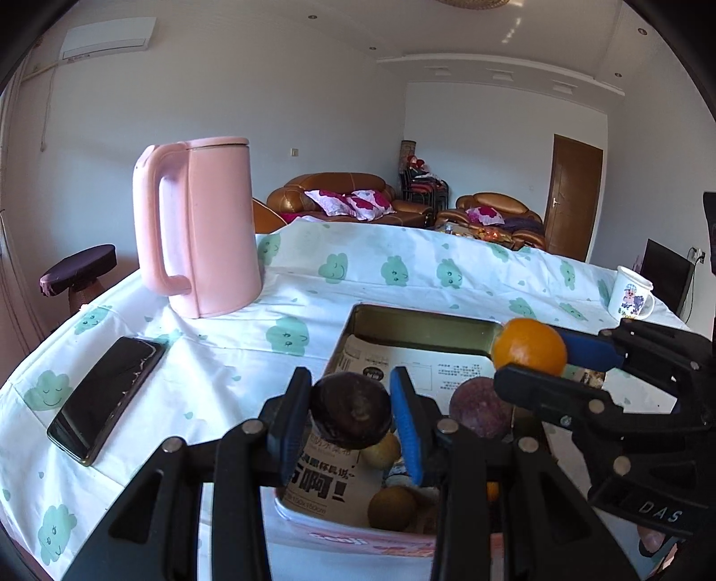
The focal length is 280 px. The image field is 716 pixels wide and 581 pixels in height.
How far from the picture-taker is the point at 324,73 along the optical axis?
7.859 ft

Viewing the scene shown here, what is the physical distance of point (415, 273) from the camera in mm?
432

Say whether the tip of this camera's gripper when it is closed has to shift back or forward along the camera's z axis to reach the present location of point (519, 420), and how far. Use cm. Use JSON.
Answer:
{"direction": "forward", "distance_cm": 2.6}

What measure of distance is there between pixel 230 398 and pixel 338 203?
8.116 ft

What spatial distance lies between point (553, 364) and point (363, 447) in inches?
3.59

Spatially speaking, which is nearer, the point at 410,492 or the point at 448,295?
the point at 410,492

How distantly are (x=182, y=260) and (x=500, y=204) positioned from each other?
4151 mm

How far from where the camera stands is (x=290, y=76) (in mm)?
2105

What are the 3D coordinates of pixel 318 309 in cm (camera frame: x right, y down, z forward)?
(-3.7, 0.4, 31.8)

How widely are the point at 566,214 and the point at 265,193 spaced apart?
4.284 meters

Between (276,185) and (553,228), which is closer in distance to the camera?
(276,185)

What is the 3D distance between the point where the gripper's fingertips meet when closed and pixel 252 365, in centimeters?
13.7

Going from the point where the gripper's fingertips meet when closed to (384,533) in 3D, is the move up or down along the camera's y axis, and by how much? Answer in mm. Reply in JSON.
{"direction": "down", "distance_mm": 58}

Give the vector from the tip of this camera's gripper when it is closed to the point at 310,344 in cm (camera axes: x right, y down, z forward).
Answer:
(-3.9, 0.4, 13.8)

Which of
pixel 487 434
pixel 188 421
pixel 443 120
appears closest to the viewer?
pixel 487 434

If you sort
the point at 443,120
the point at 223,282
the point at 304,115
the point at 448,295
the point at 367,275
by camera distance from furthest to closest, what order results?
the point at 443,120 > the point at 304,115 > the point at 367,275 > the point at 448,295 > the point at 223,282

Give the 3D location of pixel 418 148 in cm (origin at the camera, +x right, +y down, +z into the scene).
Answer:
(119.4, -276.8, 414.1)

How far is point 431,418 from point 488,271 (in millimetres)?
426

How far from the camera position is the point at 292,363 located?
0.797 ft

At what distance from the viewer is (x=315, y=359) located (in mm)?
251

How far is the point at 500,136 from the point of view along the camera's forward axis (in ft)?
10.629

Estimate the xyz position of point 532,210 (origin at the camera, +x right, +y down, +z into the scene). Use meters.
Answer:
(2.848, -1.498, 3.402)

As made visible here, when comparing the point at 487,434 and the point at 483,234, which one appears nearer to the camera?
the point at 487,434

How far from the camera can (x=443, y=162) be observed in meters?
3.960

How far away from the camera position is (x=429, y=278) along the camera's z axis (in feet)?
1.400

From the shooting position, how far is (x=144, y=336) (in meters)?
0.258

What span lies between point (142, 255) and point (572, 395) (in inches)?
12.89
